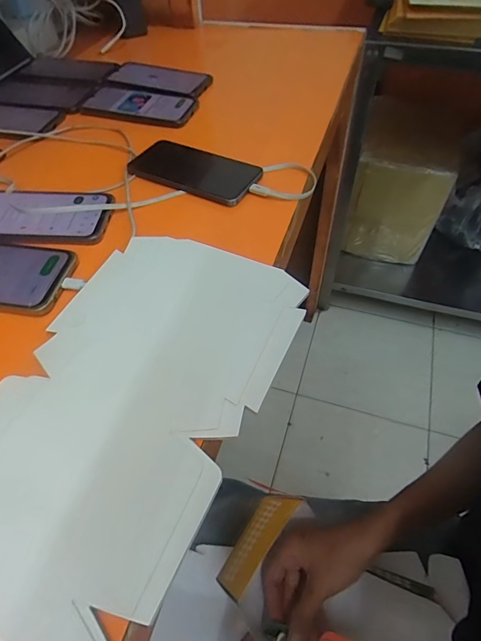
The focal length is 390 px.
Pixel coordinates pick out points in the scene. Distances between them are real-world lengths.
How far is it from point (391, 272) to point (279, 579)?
1092 mm

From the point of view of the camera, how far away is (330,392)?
118.1cm

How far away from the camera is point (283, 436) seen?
1.103m

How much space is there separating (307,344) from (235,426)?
1.026m

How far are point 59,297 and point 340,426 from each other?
36.65 inches

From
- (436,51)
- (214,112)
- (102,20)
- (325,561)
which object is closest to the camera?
(325,561)

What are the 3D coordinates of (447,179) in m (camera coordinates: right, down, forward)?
(0.550, -0.374, 1.043)

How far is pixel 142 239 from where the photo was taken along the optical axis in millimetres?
404

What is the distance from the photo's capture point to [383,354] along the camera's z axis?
1.254 m

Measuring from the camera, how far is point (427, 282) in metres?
1.391

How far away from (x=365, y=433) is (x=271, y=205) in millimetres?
840

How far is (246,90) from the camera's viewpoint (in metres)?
0.911

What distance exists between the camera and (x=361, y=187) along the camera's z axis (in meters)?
1.118

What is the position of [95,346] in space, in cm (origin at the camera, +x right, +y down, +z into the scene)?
(-12.3, 2.2, 33.1)

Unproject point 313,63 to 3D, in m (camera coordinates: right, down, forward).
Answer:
(0.149, -0.524, 0.800)

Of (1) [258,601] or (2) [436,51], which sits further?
(2) [436,51]

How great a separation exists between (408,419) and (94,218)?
1.002 metres

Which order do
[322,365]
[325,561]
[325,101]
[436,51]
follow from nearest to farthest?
1. [325,561]
2. [436,51]
3. [325,101]
4. [322,365]

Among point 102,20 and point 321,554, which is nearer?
point 321,554

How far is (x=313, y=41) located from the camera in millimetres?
748

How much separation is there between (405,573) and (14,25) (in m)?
1.063

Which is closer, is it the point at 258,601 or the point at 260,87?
the point at 258,601

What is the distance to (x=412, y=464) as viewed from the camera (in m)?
1.030
